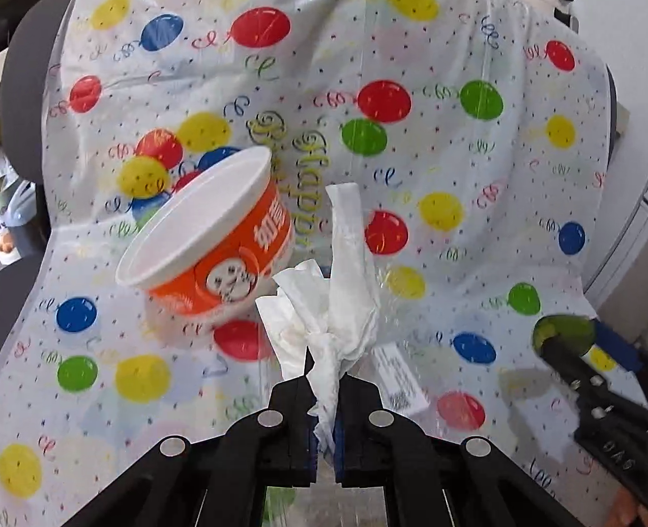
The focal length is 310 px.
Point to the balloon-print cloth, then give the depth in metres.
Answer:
(447,146), 0.275 metres

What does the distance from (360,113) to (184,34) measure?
0.178 m

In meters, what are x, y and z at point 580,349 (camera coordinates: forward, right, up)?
(0.137, 0.156, -0.049)

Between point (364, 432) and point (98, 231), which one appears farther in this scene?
point (98, 231)

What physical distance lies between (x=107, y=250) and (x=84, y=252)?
0.106ft

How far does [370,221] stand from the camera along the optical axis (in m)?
0.299

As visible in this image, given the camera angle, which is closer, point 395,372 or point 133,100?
point 395,372

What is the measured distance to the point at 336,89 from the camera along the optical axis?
0.245 meters

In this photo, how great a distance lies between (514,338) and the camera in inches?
10.64

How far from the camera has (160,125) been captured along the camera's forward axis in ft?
0.773

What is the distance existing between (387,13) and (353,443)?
31.3 centimetres

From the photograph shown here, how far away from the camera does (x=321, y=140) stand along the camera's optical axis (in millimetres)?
267

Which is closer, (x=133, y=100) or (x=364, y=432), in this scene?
(x=364, y=432)

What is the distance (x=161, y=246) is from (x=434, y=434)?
0.258m

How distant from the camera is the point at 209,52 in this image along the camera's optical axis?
0.685 ft

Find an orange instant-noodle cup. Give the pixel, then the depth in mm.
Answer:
(216, 253), 170 mm

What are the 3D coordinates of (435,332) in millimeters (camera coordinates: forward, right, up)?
(265, 101, -61)

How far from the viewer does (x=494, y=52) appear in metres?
0.236

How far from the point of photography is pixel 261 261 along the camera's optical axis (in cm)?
19.3

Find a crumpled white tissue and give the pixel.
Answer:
(328, 299)
